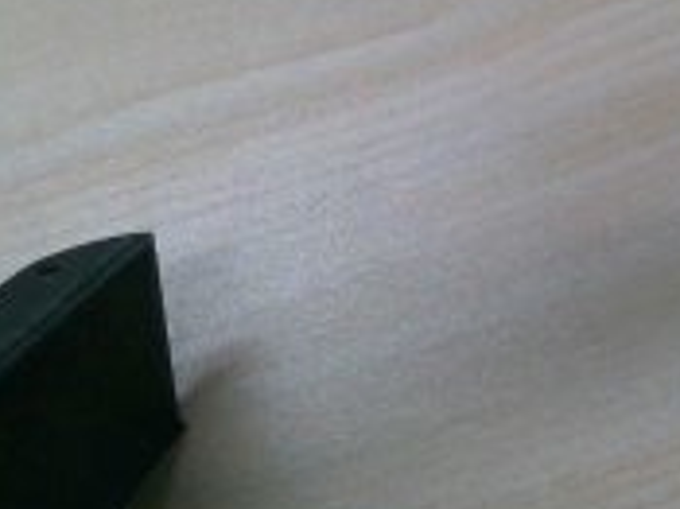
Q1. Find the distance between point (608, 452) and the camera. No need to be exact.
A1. About 9 centimetres.

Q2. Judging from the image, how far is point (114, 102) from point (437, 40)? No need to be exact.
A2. About 5 centimetres.

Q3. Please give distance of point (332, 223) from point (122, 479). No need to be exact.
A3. About 4 centimetres.

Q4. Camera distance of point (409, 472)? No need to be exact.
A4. About 10 centimetres.

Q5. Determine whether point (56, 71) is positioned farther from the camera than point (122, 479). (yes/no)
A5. Yes.

